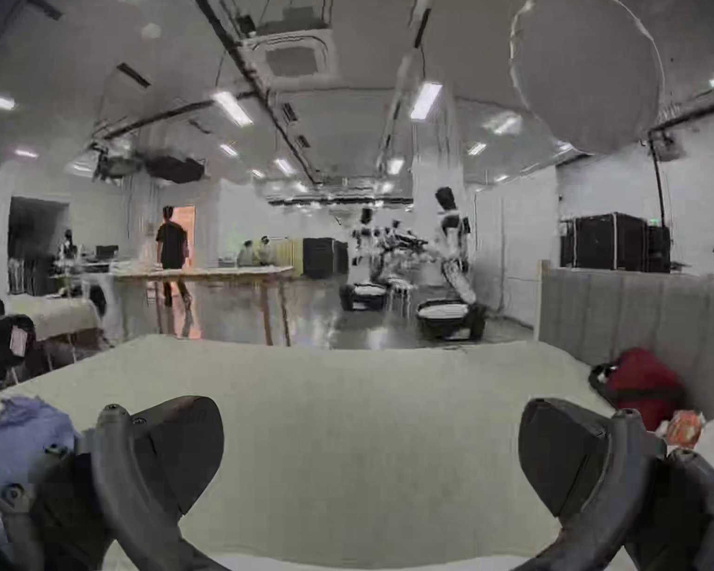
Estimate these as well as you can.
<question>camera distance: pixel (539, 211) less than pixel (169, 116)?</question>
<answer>yes</answer>
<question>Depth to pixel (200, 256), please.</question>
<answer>6.48 meters</answer>
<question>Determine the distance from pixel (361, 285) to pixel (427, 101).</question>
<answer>3.18 meters</answer>
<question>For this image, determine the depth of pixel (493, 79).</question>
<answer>4.23 meters</answer>
